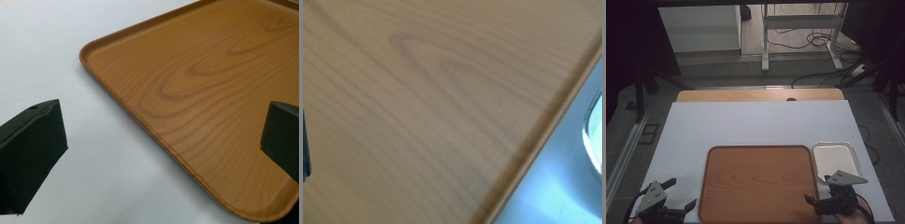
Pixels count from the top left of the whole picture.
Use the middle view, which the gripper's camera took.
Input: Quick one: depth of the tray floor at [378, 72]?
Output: approx. 0.181 m
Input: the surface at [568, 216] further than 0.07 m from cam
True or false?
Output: true
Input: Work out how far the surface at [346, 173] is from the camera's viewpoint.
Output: approx. 0.151 m
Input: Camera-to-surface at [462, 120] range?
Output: approx. 0.163 m
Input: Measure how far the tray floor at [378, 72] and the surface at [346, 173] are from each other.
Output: approx. 0.064 m
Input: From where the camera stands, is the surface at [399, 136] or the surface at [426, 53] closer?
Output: the surface at [399, 136]
